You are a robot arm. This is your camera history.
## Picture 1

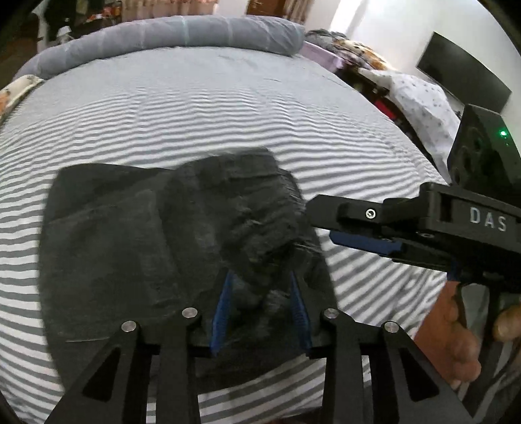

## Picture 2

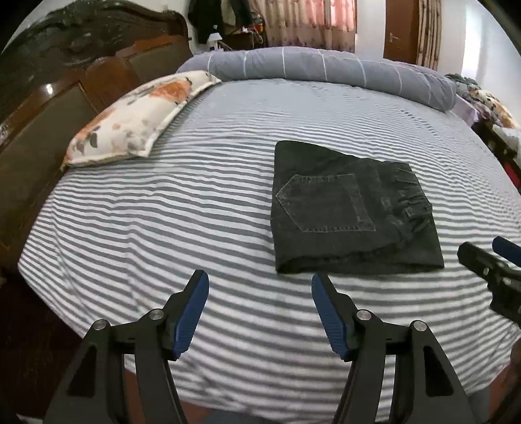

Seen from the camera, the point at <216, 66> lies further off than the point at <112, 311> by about 61.1 cm.
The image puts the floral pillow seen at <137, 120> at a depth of 40.8 cm.
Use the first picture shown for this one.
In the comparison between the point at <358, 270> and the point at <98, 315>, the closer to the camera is the point at <98, 315>.
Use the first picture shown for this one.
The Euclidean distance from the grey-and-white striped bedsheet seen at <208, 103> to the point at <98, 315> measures 37.2 cm.
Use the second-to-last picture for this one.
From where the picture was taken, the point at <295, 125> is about 37.2 cm away.
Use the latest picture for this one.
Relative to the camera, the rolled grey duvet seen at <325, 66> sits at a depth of 76.5 cm.
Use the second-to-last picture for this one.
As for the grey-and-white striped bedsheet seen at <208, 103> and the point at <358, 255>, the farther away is the grey-and-white striped bedsheet seen at <208, 103>.
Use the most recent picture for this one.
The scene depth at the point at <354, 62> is 73.5 cm.
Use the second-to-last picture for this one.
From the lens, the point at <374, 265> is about 23.8 cm away.
